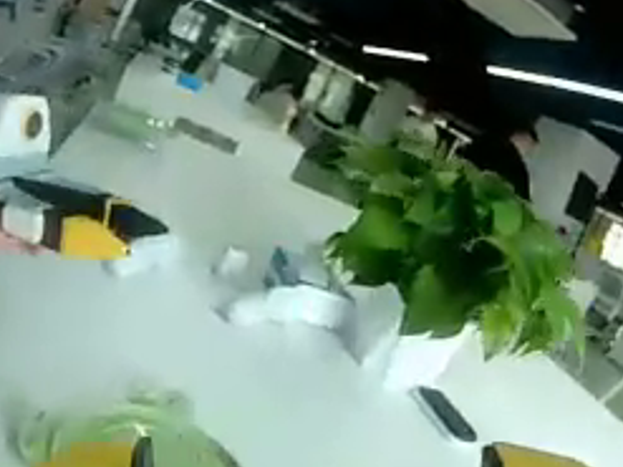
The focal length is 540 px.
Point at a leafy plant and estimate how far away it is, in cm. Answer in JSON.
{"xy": [445, 230], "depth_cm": 59.8}
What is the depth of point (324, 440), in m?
0.503
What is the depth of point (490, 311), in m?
0.574
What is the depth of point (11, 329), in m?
0.405
